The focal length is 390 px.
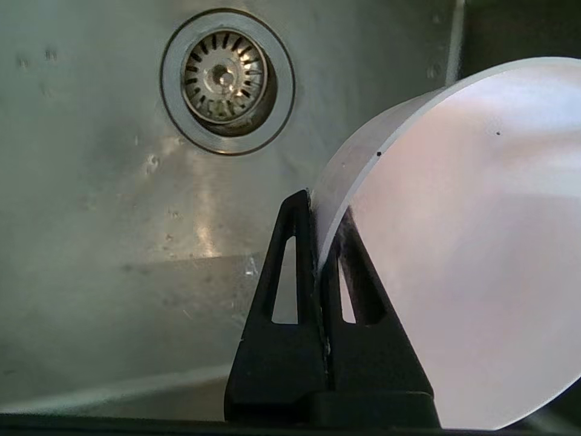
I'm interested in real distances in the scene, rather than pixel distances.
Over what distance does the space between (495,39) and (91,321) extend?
0.45 m

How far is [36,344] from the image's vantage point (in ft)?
0.99

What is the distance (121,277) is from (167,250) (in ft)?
0.14

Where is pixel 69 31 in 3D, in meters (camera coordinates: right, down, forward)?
(-0.153, -0.130, 0.265)

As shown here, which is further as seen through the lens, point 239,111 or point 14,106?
point 239,111

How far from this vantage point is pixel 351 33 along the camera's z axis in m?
0.36

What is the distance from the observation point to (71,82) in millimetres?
273

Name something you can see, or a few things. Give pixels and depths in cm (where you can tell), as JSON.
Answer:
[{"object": "bowl", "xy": [489, 242]}, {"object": "strainer", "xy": [227, 79], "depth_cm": 32.4}]

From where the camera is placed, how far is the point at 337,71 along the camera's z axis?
36.8 centimetres

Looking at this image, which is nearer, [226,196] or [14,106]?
[14,106]

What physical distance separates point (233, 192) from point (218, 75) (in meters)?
0.10

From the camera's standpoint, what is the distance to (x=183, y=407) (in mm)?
320

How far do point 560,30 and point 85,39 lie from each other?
1.207ft

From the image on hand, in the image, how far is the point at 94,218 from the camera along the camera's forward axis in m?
0.30

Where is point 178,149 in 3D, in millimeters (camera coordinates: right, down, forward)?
(-92, -56, 319)

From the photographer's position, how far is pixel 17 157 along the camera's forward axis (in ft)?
0.88

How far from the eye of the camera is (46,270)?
293 mm
